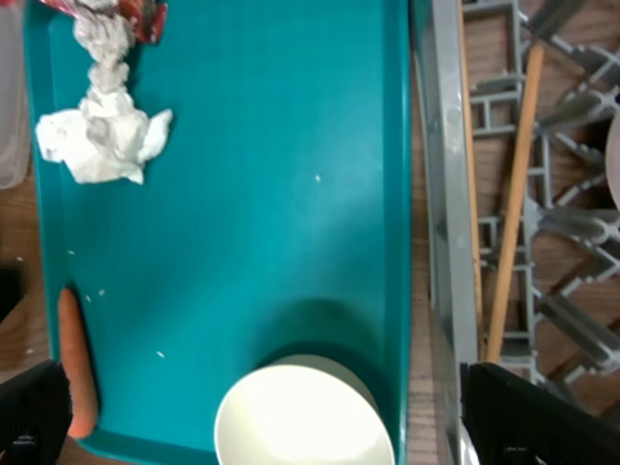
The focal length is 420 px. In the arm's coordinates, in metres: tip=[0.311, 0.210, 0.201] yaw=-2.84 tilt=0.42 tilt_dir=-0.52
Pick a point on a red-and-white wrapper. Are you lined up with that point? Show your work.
Red-and-white wrapper: pixel (145, 18)
Going straight down, the gripper lands at: (357, 246)
Error right in the picture ≈ -0.156 m
Error up in the picture ≈ 0.163 m
Picture right, in the arm's axes = (cos(yaw), sin(yaw)) = (cos(-2.84), sin(-2.84)) = (-0.955, -0.297)
Picture up, in the arm's axes = (-sin(yaw), cos(yaw)) = (0.297, -0.955)
Move = error right × picture right + error up × picture up = -0.156 × (-0.955, -0.297) + 0.163 × (0.297, -0.955) = (0.197, -0.109) m
Goal = tip + move = (0.311, 0.210) + (0.197, -0.109) = (0.508, 0.101) m
Distance to move = √(0.197² + (-0.109)²) = 0.225 m
Lined up (within 0.02 m)? 0.225 ≥ 0.02, so no
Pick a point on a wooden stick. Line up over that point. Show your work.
Wooden stick: pixel (510, 206)
Going straight down, the gripper lands at: (357, 246)
Error right in the picture ≈ 0.088 m
Error up in the picture ≈ 0.032 m
Picture right, in the arm's axes = (cos(yaw), sin(yaw)) = (cos(-2.84), sin(-2.84)) = (-0.955, -0.297)
Picture up, in the arm's axes = (-sin(yaw), cos(yaw)) = (0.297, -0.955)
Move = error right × picture right + error up × picture up = 0.088 × (-0.955, -0.297) + 0.032 × (0.297, -0.955) = (-0.075, -0.057) m
Goal = tip + move = (0.311, 0.210) + (-0.075, -0.057) = (0.236, 0.153) m
Distance to move = √((-0.075)² + (-0.057)²) = 0.094 m
Lined up before the move (within 0.02 m)? 0.094 ≥ 0.02, so no
